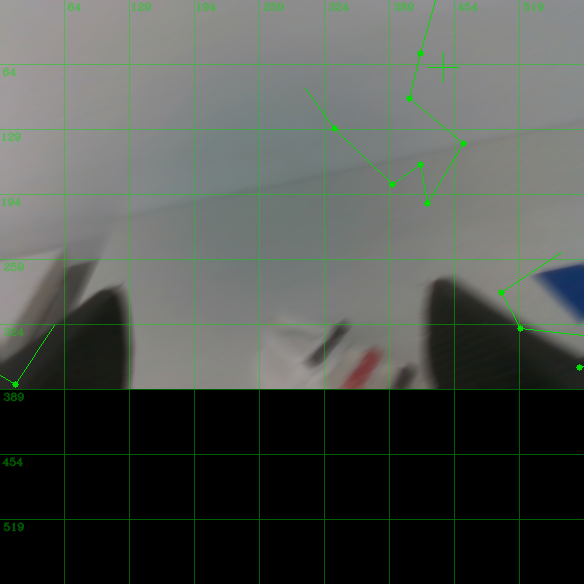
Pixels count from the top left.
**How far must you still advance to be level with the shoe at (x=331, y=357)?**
~17.0 centimeters

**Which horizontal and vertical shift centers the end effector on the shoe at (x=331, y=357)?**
4.4 centimeters right, 15.7 centimeters down

